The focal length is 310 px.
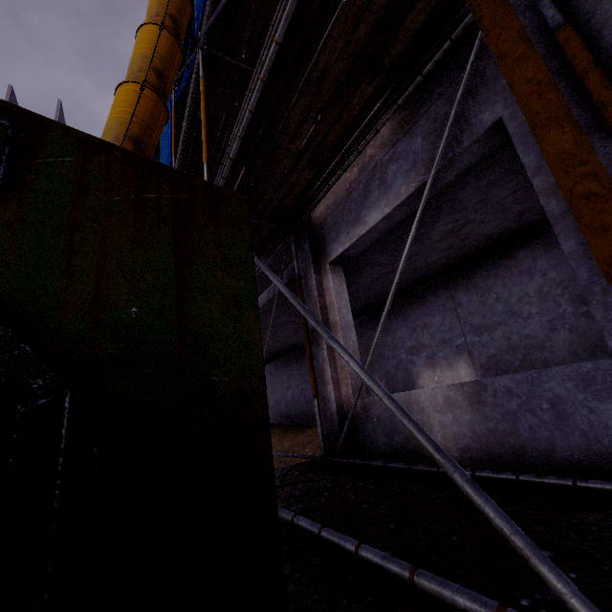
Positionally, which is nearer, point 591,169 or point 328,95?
point 591,169

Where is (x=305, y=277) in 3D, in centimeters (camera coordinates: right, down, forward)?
(-1, -50, 545)

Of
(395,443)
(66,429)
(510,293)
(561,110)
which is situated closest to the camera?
(66,429)

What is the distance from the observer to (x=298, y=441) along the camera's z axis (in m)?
10.8

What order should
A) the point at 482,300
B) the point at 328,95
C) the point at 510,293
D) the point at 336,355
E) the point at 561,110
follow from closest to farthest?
the point at 561,110 → the point at 328,95 → the point at 336,355 → the point at 510,293 → the point at 482,300

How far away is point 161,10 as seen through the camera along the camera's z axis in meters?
3.48

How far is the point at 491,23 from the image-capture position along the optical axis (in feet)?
3.31

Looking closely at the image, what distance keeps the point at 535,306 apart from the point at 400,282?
2826mm

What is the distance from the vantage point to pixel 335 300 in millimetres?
4914

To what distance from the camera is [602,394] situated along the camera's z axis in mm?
2111

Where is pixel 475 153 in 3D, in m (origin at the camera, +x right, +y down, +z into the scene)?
(1.76, -1.58, 3.17)

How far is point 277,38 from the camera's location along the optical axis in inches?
105

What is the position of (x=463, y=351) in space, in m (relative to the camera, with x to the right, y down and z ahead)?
(3.70, 1.07, 7.21)

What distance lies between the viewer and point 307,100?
11.3ft

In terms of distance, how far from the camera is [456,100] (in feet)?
9.39

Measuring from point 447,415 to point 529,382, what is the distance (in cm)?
88

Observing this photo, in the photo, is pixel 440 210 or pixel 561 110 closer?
pixel 561 110

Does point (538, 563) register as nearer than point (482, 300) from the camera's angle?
Yes

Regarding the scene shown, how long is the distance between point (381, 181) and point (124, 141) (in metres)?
2.97

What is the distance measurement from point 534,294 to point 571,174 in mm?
6418

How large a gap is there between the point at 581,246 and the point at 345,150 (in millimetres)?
3025

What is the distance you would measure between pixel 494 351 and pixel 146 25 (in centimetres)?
777

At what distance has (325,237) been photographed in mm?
5223
